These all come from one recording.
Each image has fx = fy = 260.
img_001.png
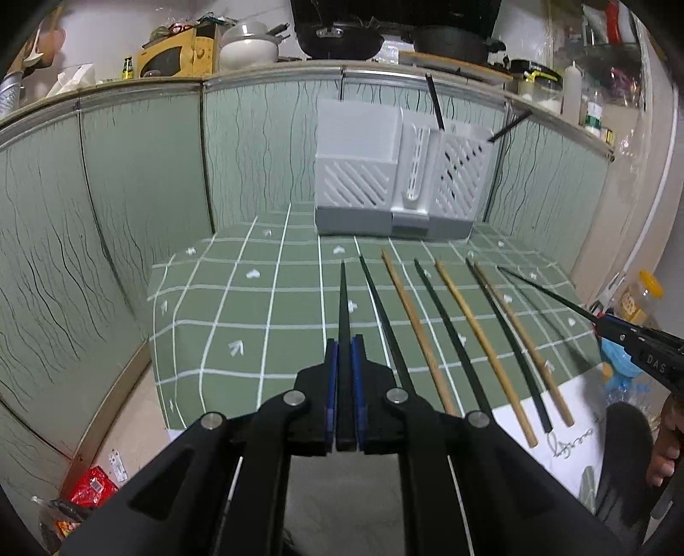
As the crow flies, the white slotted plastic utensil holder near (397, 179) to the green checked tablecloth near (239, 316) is 0.253 m.
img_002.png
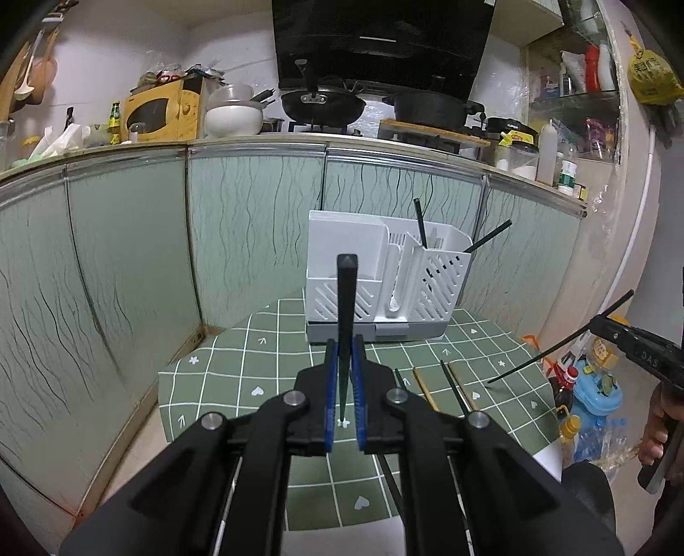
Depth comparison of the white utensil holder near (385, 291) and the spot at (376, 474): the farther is the white utensil holder near (385, 291).
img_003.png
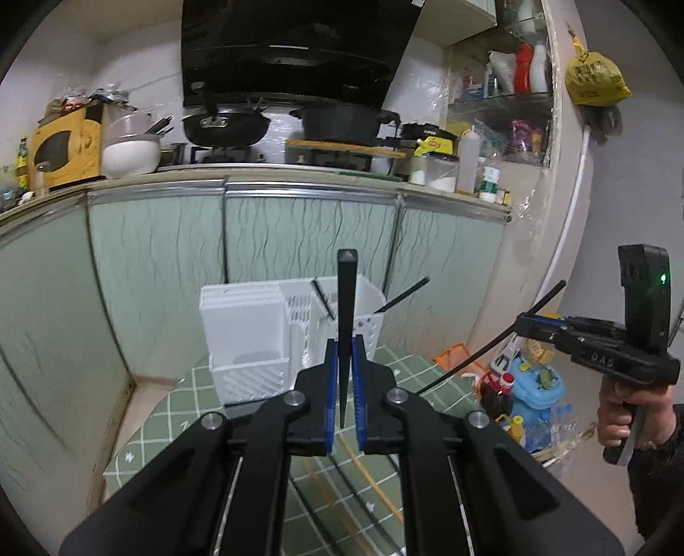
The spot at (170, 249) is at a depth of 0.579 m.
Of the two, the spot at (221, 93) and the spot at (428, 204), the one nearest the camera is the spot at (428, 204).
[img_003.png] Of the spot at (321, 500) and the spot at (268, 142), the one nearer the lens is the spot at (321, 500).
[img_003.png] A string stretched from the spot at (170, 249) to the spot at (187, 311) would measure 0.193 m.
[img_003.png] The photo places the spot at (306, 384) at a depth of 0.085 m.
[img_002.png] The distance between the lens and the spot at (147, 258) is 0.587 m.
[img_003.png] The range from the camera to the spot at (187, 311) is 0.666 m.
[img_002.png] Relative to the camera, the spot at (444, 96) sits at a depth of 0.695 m.
